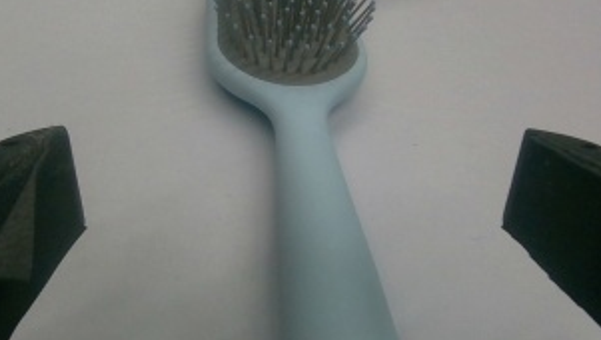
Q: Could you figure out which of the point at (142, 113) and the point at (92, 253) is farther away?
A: The point at (142, 113)
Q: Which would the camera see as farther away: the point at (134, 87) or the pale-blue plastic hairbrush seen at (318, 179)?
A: The point at (134, 87)
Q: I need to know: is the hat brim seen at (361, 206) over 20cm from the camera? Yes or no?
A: Not in the image
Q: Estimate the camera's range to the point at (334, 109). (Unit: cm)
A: Approx. 19.4cm
